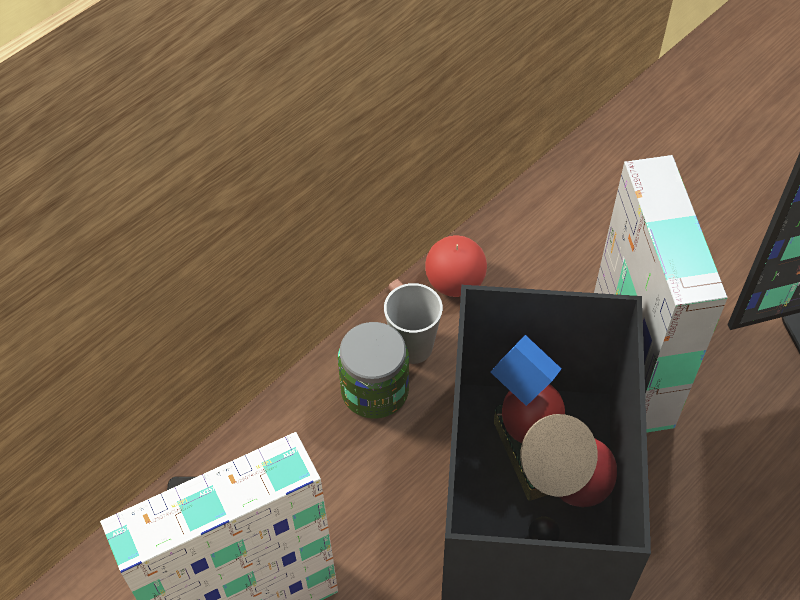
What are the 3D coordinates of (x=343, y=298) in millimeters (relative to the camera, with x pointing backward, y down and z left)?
(-2216, -3, 106)

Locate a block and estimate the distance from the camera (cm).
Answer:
(526, 370), 131.5 cm

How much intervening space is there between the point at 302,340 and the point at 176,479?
789 mm

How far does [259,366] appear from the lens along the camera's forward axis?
6.996 ft

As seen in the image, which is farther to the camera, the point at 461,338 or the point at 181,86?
the point at 181,86

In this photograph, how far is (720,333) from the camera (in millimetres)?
1540

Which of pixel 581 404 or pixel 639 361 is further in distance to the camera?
pixel 581 404

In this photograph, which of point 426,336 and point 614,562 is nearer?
point 614,562

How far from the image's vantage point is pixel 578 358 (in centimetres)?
142.3

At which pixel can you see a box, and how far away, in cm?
(665, 279), 123.5 cm

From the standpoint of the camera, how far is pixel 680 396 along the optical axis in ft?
4.57

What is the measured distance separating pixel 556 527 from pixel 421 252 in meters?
1.06

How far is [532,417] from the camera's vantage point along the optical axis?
1351 mm

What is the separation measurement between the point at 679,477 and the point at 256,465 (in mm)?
576

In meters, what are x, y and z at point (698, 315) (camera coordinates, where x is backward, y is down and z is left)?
(-1.239, 0.016, -0.313)

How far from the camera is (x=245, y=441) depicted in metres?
1.46

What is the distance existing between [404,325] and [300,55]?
0.42m

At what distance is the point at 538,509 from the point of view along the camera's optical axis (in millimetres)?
1405

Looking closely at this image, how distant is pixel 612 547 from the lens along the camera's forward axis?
1.15 m
